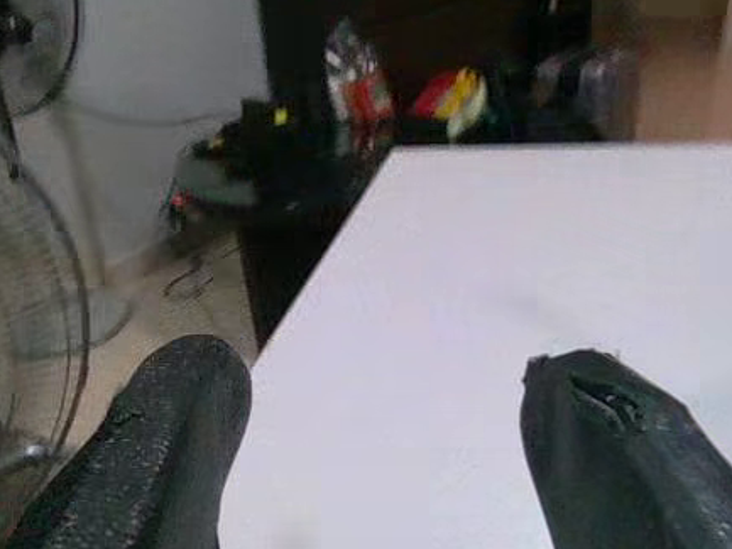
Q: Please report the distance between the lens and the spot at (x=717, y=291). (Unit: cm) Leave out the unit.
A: 45
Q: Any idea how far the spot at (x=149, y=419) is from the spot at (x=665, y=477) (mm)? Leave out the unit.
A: 53
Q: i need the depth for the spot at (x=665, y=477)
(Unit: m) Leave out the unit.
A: 0.07
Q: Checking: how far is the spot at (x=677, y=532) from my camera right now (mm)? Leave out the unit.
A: 63
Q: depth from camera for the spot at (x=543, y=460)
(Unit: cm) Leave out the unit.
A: 10
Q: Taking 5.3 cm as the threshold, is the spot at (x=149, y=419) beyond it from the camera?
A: yes
